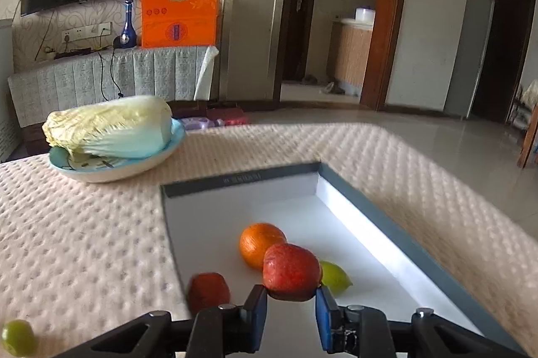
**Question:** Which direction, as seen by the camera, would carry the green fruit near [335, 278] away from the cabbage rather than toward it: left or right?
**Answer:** Right.

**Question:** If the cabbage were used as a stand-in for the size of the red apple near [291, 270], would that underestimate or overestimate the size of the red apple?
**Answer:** Overestimate.

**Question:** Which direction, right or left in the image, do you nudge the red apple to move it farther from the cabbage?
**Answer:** Right.

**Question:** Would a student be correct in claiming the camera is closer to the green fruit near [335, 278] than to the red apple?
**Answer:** No.

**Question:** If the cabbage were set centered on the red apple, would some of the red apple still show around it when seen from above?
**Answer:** No.

